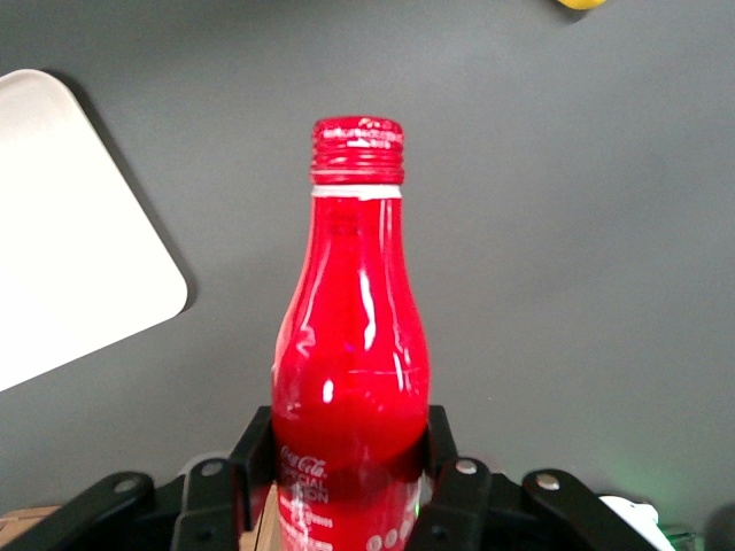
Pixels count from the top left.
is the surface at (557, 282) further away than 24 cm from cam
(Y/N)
Y.
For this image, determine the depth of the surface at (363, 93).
44.8 cm.
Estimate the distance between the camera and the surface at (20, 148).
42.5 cm.
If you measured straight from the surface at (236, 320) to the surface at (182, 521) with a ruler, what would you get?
43.8 cm.
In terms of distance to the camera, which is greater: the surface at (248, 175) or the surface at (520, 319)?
The surface at (520, 319).
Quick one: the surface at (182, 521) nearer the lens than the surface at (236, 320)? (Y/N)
Y.
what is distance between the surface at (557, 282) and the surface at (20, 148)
59.1 cm.
